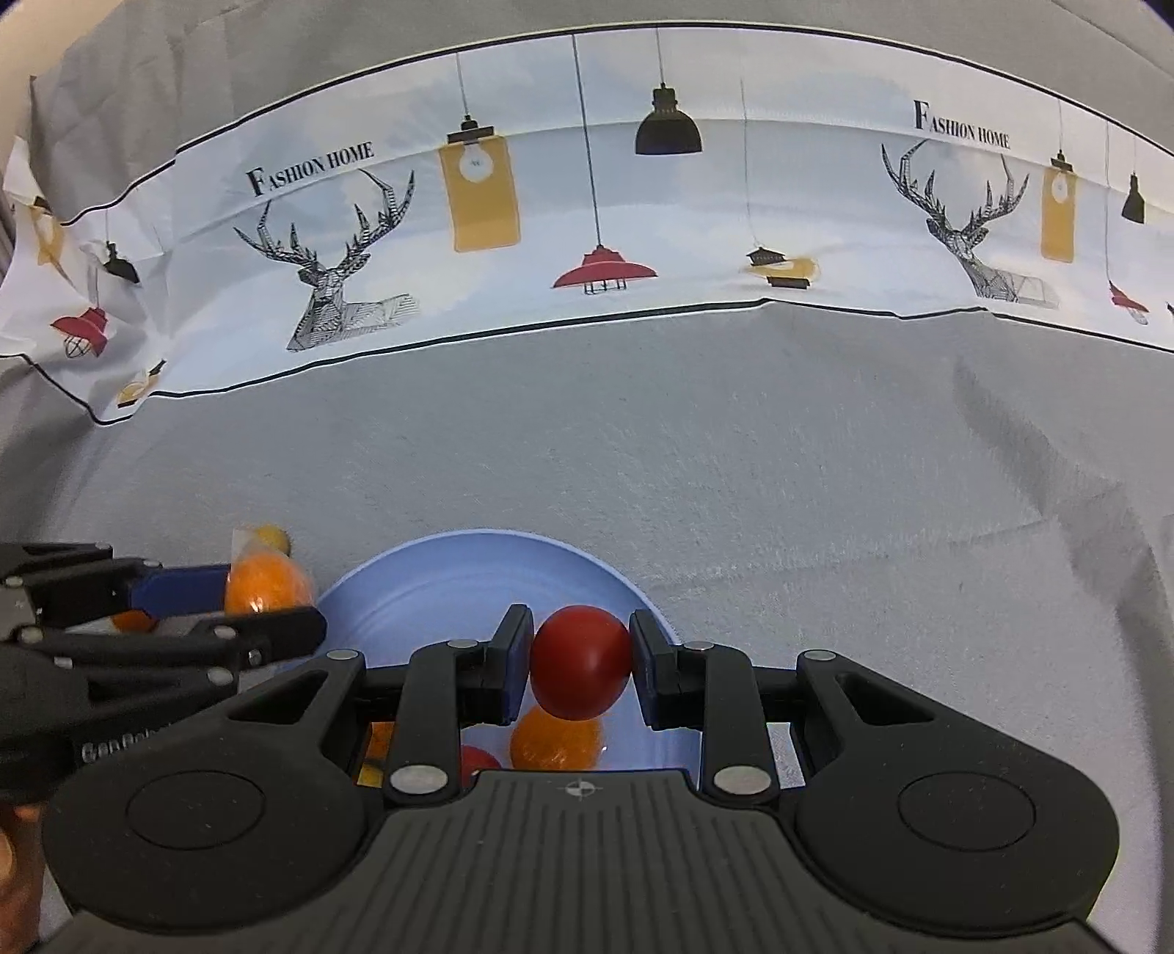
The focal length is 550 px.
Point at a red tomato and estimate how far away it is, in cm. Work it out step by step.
Position in the image: (580, 657)
Edge pixels: (581, 605), (581, 719)
Span in the image = 719 - 605 = 114 px
True span ≈ 2.9 cm
Depth = focal length × true span / span in the image = 550 × 2.9 / 114 = 14.0 cm
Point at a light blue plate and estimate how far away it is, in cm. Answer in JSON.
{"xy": [438, 588], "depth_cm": 26.3}
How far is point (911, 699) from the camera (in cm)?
7.0
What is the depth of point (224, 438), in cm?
36.2
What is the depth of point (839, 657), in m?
0.09
